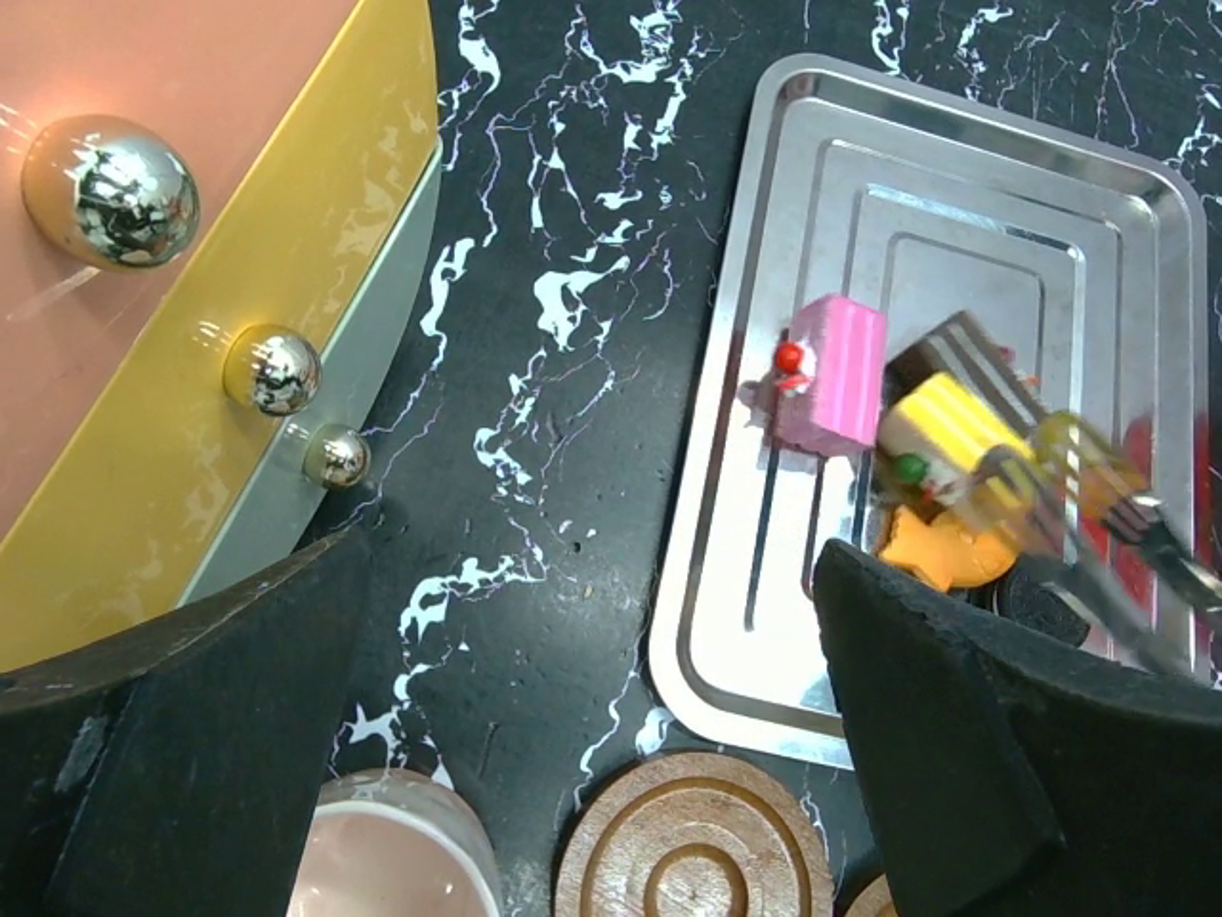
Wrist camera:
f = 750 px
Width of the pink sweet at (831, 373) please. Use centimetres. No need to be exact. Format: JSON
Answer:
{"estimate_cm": 5}
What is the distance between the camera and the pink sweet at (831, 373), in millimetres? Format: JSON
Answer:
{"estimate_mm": 317}
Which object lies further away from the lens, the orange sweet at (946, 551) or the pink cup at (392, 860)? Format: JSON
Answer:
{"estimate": "orange sweet"}
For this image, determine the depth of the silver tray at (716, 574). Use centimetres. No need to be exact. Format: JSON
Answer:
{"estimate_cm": 32}
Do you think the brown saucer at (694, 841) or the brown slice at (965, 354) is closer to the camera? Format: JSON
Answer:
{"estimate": "brown saucer"}
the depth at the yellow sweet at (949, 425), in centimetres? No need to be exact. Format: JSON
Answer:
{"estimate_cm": 32}
